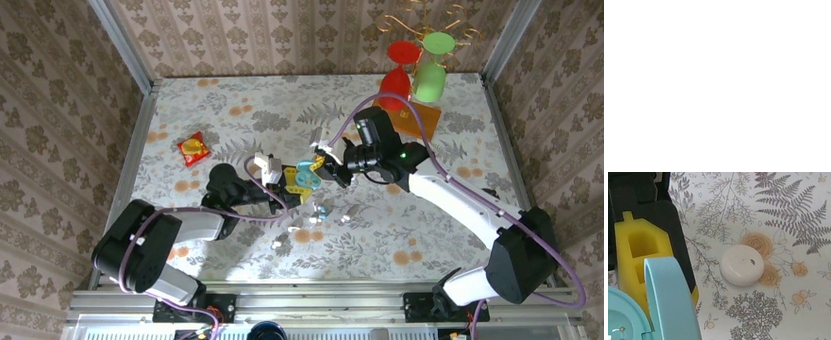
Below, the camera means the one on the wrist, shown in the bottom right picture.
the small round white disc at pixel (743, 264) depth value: 0.343 m
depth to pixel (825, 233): 0.403 m
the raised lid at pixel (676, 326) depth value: 0.067 m
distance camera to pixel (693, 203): 0.411 m
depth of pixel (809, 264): 0.375 m
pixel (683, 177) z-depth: 0.437 m
